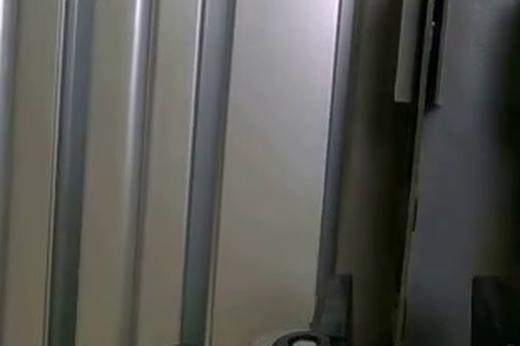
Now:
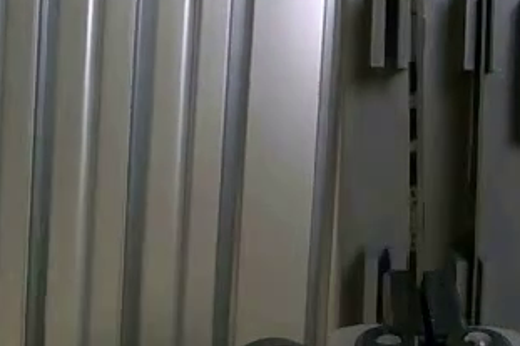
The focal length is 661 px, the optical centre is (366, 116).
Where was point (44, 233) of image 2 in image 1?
out of view
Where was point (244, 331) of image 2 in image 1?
out of view
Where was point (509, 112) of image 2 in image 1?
out of view
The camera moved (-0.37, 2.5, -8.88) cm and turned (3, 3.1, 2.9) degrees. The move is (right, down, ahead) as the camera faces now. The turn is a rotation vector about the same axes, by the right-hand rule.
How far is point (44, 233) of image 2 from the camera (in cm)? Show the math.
Match in image 1: out of view, so can't triangulate
Depth by eye ≈ 28.2 cm
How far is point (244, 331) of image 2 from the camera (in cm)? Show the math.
Match in image 1: out of view, so can't triangulate
Depth by eye ≈ 28.5 cm
